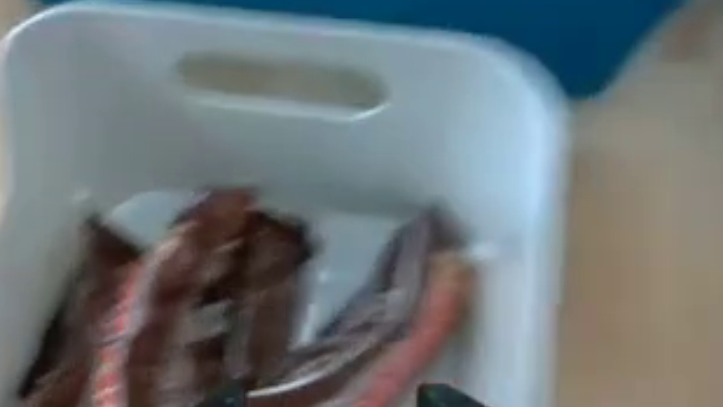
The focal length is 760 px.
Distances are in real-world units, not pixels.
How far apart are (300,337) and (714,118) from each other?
166 millimetres

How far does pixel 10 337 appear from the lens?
0.195 m

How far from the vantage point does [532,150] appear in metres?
0.183

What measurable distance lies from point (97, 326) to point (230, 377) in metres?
0.043

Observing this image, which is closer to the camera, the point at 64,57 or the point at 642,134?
the point at 64,57

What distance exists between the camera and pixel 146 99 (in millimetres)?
216

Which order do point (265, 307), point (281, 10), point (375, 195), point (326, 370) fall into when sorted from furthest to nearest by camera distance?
point (281, 10)
point (375, 195)
point (265, 307)
point (326, 370)

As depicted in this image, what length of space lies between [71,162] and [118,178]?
0.85 inches

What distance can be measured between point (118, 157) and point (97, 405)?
8.1 centimetres

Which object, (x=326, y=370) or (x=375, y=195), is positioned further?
(x=375, y=195)

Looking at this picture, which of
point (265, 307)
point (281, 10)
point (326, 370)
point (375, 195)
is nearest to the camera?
point (326, 370)

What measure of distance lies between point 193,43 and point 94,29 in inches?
1.02

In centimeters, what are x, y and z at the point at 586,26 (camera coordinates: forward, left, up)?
(25.3, -6.8, 5.4)

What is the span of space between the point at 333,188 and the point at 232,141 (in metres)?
0.035

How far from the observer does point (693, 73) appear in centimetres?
29.2

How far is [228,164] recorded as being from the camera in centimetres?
23.7

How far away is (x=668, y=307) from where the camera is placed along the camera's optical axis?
24.5 centimetres

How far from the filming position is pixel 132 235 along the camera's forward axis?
23.9 cm

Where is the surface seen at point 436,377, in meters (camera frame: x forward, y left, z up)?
(0.224, -0.022, -0.052)

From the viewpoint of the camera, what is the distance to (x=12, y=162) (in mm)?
192

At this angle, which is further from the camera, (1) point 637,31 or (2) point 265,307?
(1) point 637,31

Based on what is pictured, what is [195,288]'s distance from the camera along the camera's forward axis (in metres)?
0.196

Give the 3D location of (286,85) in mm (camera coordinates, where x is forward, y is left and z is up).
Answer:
(221, 22, 34)
